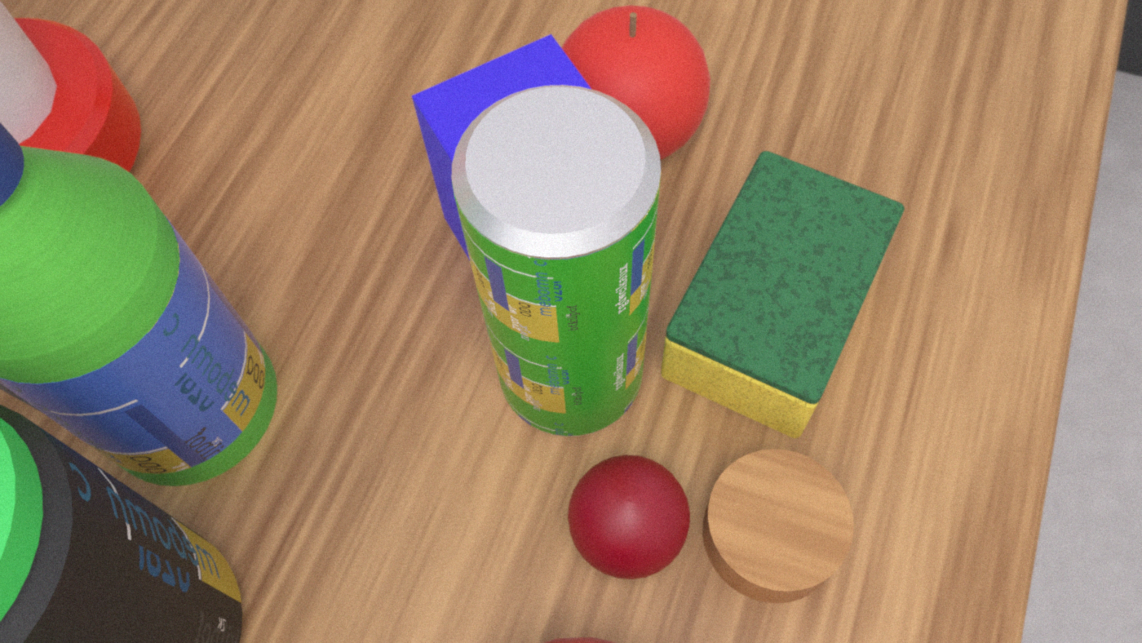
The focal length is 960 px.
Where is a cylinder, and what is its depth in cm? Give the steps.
Location: (776, 525)
Edge pixels: (722, 578), (829, 472)
Span in pixels = sqrt((829 - 722)^2 + (578 - 472)^2) = 151 px
Real span: about 5.0 cm
Distance = focal length * real span / span in pixels = 960 * 5.0 / 151 = 31.8 cm
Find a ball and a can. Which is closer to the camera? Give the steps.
Ball: at (629, 516), depth: about 29.5 cm
Can: at (561, 250), depth: about 23.2 cm
Depths: 23.2 < 29.5
Closer: can
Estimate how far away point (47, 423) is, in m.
0.36
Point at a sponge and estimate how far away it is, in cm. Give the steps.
Location: (779, 292)
Edge pixels: (724, 405), (829, 174)
Span in pixels = sqrt((829 - 724)^2 + (405 - 174)^2) = 254 px
Real span: about 9.2 cm
Distance = focal length * real span / span in pixels = 960 * 9.2 / 254 = 34.8 cm
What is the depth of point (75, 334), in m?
0.25
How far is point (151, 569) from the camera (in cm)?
25.4
